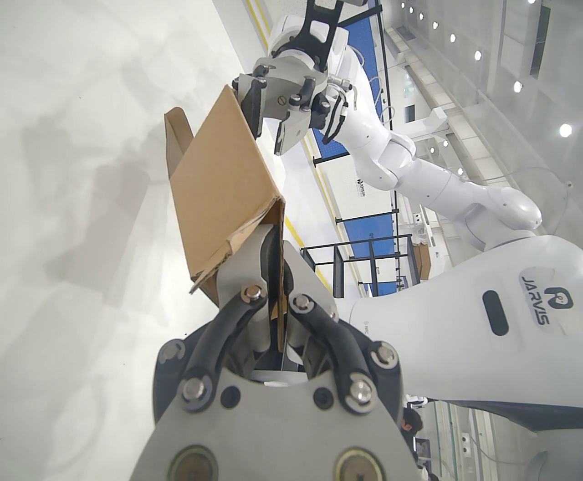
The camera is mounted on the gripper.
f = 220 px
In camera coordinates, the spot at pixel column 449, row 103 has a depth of 449.4 centimetres.
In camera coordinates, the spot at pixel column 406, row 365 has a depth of 39.8 centimetres.
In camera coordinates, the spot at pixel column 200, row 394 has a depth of 5.5 centimetres.
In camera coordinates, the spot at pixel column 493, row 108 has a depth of 361.1 centimetres.
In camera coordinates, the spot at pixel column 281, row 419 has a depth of 5.2 centimetres.
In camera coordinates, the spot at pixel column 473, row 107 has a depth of 406.0 centimetres.
